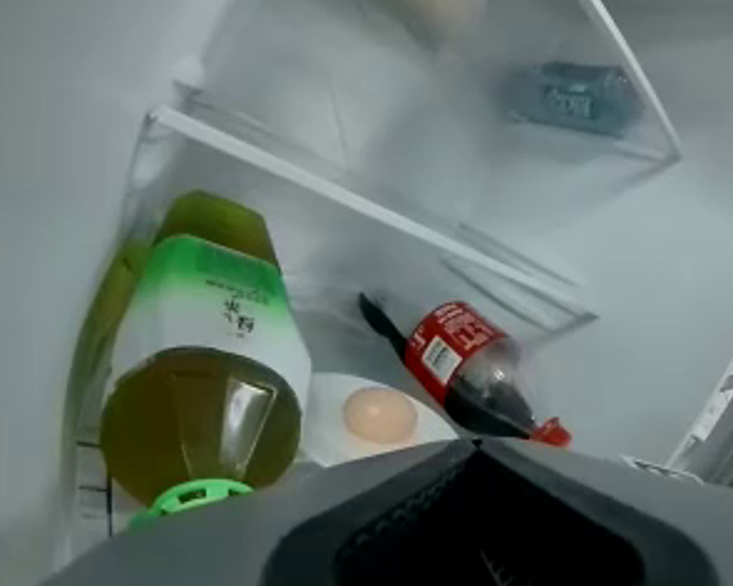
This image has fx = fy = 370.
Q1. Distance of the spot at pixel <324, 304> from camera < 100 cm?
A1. yes

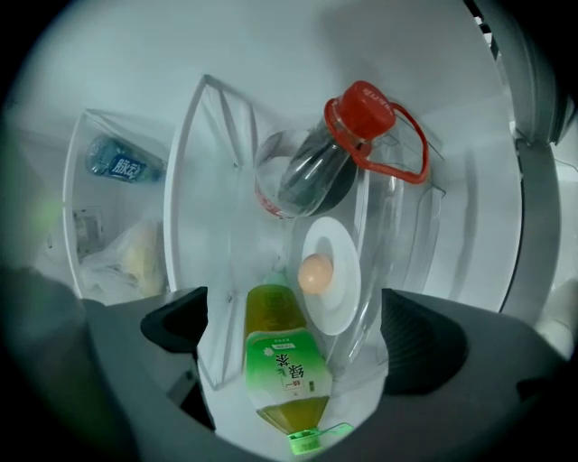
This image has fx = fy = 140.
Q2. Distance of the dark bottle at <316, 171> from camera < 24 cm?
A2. yes

